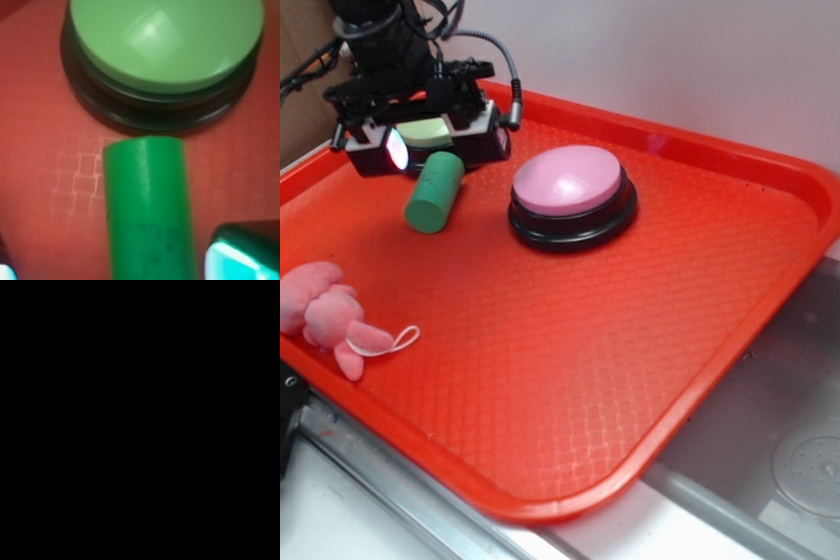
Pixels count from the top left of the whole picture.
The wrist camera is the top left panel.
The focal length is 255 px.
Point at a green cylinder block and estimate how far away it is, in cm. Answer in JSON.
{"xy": [152, 237], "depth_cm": 7.8}
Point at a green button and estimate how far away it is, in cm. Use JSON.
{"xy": [167, 31], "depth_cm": 8.5}
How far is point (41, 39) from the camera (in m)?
0.12
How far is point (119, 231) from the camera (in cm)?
8.3
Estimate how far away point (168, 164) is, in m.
0.09
